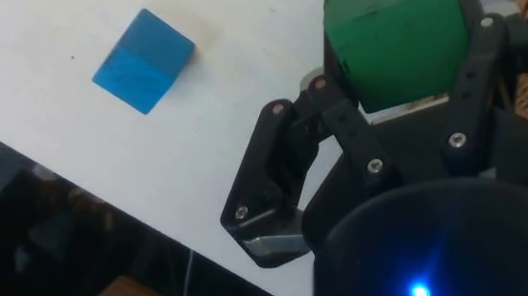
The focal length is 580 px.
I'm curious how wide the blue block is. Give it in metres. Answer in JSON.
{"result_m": 0.048}
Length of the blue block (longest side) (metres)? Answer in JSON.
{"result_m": 0.067}
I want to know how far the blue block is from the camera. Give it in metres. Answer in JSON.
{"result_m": 0.435}
